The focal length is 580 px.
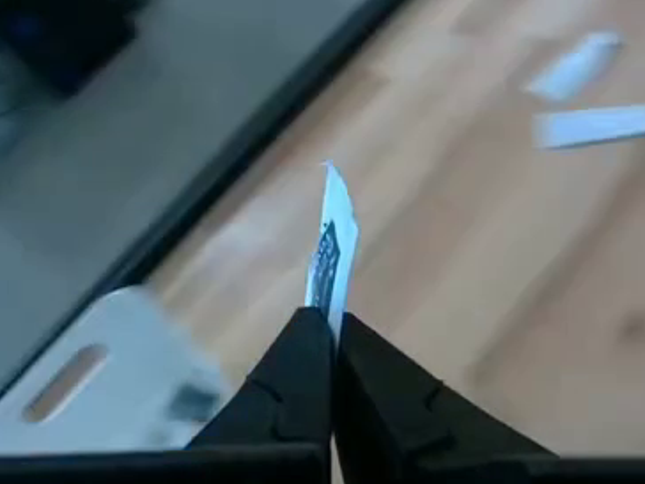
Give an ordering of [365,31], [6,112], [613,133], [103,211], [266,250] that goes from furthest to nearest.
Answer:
[6,112], [103,211], [365,31], [266,250], [613,133]

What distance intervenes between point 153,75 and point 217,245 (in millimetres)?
2085

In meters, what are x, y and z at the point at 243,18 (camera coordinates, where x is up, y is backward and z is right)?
(0.890, -2.255, -0.318)

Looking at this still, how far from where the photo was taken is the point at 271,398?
0.071 metres

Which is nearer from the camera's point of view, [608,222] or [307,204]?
[608,222]

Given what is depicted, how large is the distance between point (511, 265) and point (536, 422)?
8.4 centimetres

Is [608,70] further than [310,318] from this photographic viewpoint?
Yes

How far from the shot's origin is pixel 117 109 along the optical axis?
2250mm

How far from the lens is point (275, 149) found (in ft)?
1.435

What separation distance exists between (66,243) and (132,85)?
0.767m

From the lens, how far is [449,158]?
1.208 feet

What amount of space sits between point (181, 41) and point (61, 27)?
531 millimetres

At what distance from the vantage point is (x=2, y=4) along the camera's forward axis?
2192mm

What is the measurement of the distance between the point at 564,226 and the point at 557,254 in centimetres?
1.8

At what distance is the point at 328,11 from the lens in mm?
2064

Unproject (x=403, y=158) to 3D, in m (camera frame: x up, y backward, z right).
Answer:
(0.055, -0.384, 0.052)

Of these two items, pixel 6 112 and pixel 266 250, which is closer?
pixel 266 250

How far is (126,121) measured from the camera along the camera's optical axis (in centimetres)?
217.8

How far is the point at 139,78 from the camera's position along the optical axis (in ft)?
7.600

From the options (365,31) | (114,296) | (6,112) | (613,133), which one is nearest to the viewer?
(114,296)

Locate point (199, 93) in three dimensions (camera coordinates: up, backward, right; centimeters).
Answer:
(55.1, -209.1, -45.9)

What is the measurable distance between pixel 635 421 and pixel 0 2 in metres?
2.614

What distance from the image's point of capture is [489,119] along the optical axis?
14.64 inches
